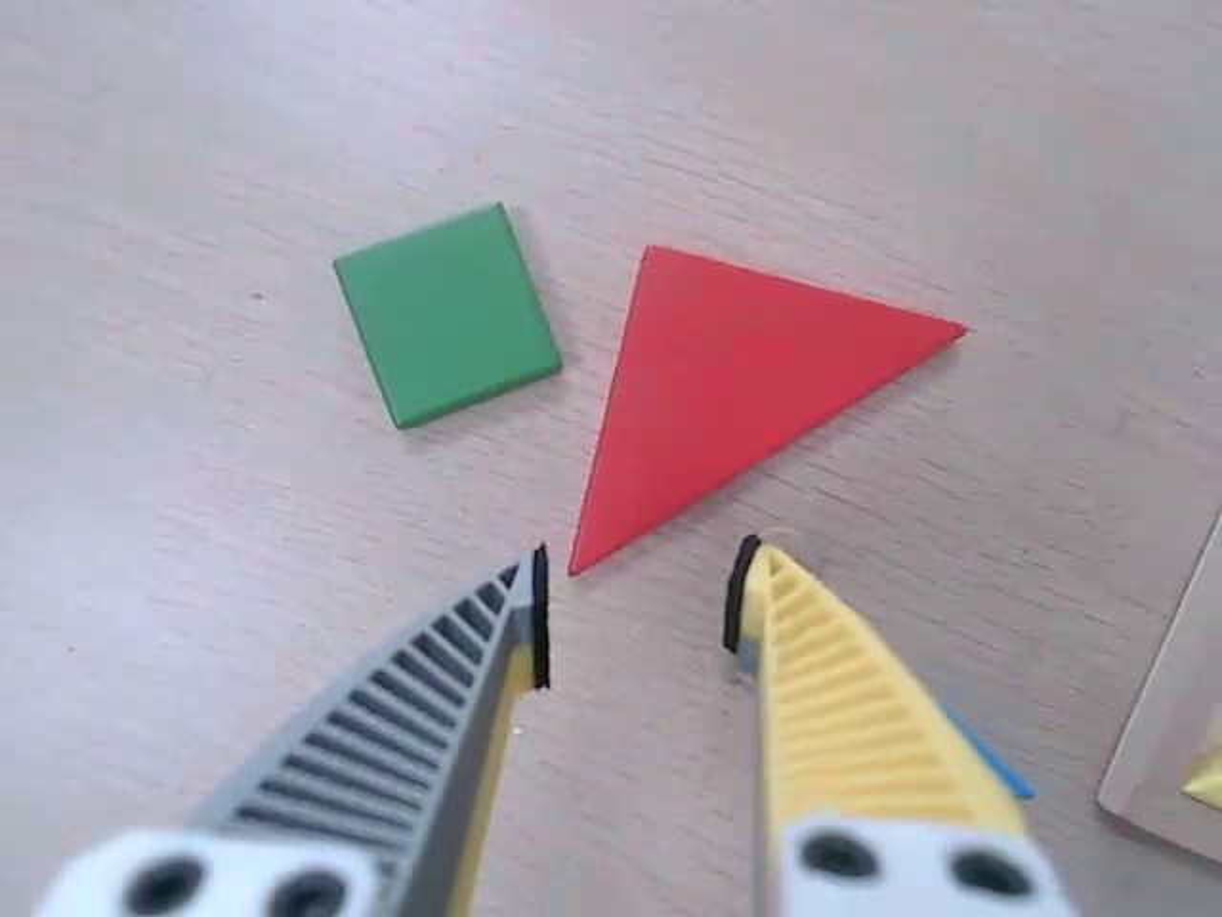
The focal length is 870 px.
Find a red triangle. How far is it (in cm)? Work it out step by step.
Location: (736, 392)
Edge pixels: (643, 253), (769, 453)
Size in the image = √((769 - 643)² + (453 - 253)²) = 236 px
Physical size ≈ 4.9 cm
Depth = focal length × physical size / size in the image = 870 × 4.9 / 236 = 18.1 cm
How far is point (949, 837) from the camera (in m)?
0.08
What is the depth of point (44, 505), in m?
0.17
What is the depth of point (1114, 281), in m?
0.19
